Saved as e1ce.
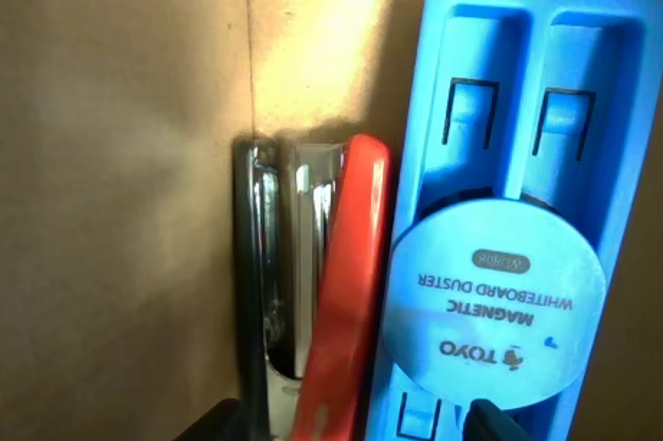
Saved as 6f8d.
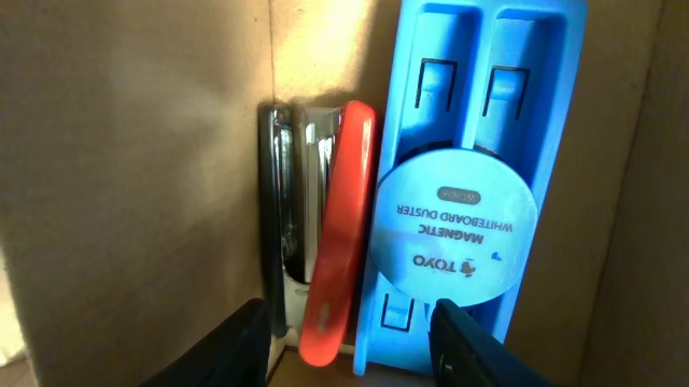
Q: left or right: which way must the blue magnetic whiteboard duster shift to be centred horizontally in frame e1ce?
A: Left.
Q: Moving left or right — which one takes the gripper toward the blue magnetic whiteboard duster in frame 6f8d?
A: Right.
